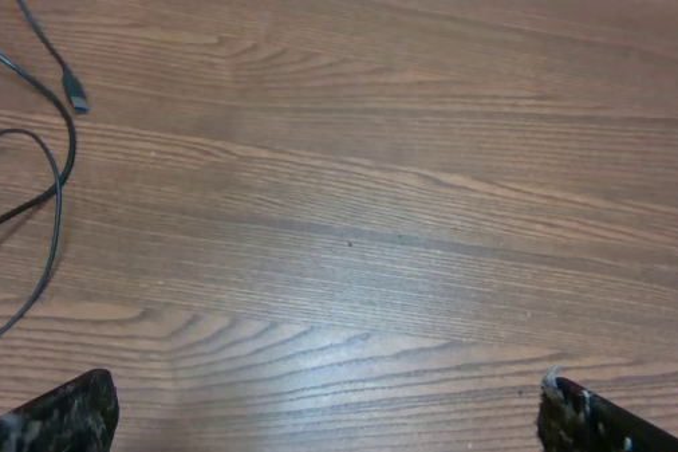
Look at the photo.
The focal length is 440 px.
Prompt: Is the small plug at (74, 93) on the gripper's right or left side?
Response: left

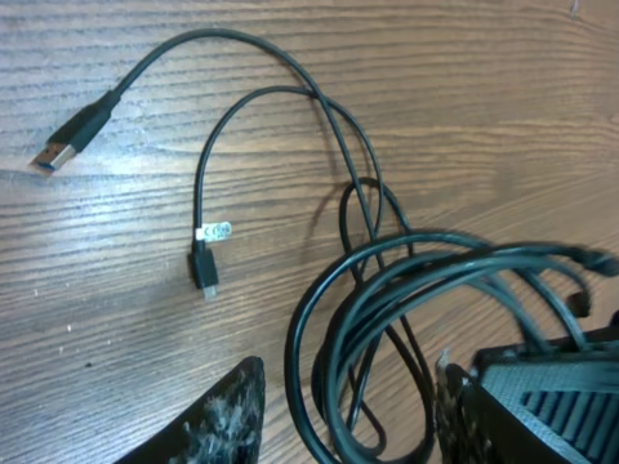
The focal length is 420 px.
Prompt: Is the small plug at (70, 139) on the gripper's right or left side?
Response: left

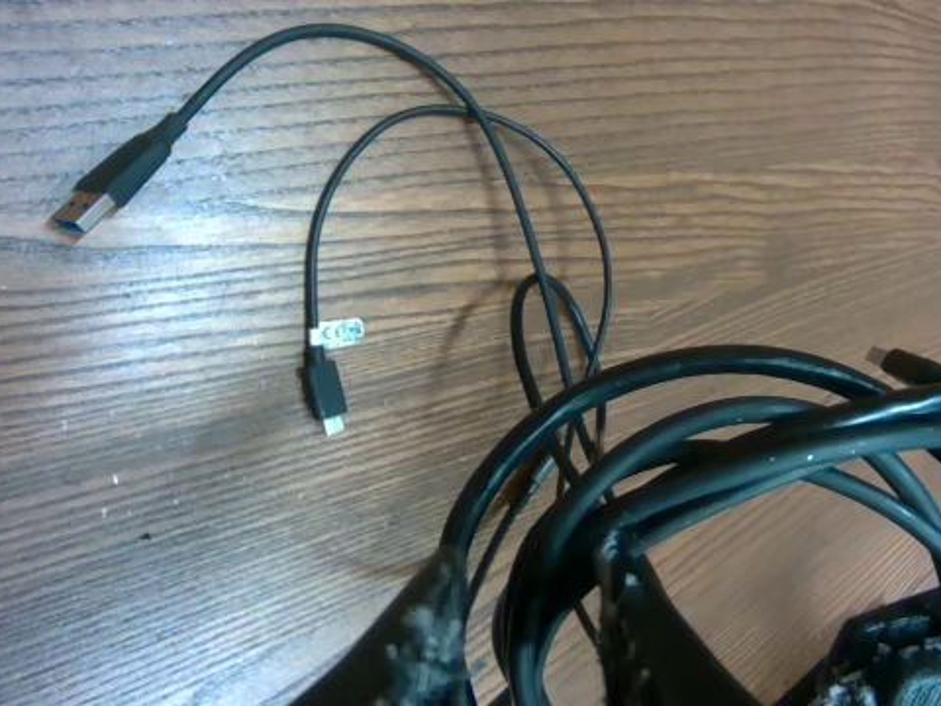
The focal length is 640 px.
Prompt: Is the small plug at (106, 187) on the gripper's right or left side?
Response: left

